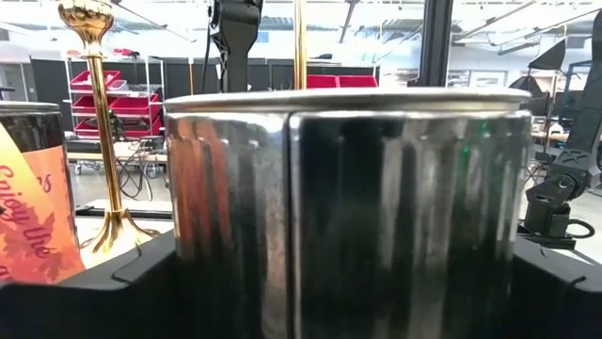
> The gold holder at pixel 87,14: still ahead of the fingertips after they advance 10 centimeters in the direction they face? (yes/no)
No
> How far must I translate sideways so my jaws align with the gold stem at pixel 95,60? Tell me briefly.
Should be 13.1 centimeters to the left.
> Give the up/down error between the gripper's forward axis and the gold holder at pixel 87,14, measured in the wrist camera view. Tell me briefly.
Looks like 8.0 centimeters up.
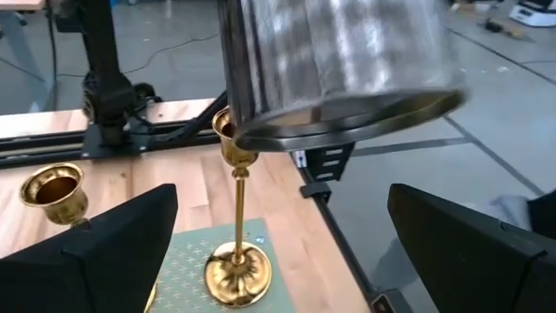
> The gold holder at pixel 52,192: still ahead of the fingertips after they advance 10 centimeters in the direction they face? (yes/no)
No
> How far must I translate sideways so my jaws align with the gold holder at pixel 52,192? Tell me briefly.
Should be 13.4 centimeters to the left.
